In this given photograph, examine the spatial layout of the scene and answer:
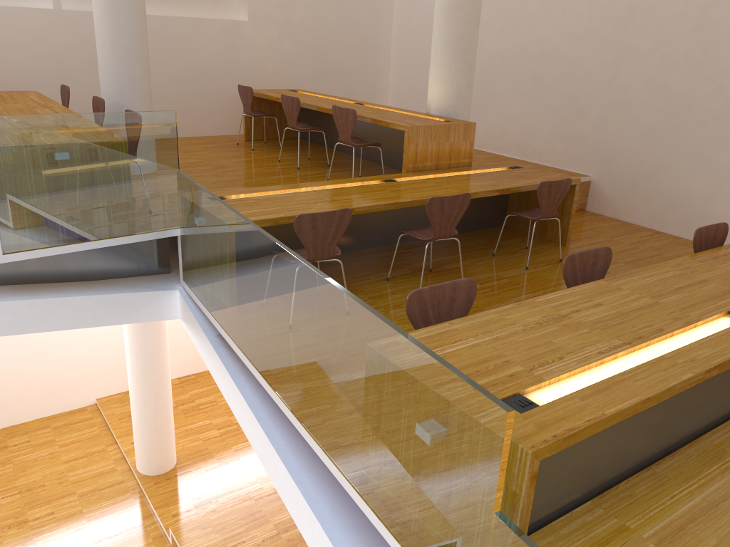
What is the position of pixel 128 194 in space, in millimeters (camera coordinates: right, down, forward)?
(-1486, -495, 3976)

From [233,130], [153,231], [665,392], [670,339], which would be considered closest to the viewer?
[665,392]

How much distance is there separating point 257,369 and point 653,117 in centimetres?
477

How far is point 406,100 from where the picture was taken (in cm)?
901

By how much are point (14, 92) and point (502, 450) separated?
245 inches

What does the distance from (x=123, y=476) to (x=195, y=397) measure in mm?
1613

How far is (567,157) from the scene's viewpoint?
22.8 ft

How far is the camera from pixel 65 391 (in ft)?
26.1

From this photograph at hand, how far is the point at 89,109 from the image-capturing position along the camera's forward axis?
7.08 m

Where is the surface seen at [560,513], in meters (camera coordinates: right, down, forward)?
(0.61, 0.75, 1.97)

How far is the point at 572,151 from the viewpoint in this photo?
687 cm

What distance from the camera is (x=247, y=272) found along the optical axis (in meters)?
3.19

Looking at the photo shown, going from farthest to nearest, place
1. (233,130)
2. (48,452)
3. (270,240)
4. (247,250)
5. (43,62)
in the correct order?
1. (233,130)
2. (48,452)
3. (43,62)
4. (247,250)
5. (270,240)

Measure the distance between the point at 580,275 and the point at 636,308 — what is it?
48cm

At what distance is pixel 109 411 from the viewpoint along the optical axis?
7972 mm

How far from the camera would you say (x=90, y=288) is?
4.11m

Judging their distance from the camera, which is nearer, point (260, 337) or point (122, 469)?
point (260, 337)

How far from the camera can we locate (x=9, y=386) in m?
7.54

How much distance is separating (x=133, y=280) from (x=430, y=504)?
3068mm

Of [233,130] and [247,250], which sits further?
[233,130]

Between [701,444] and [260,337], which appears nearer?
[701,444]

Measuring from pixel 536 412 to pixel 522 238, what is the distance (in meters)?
4.00
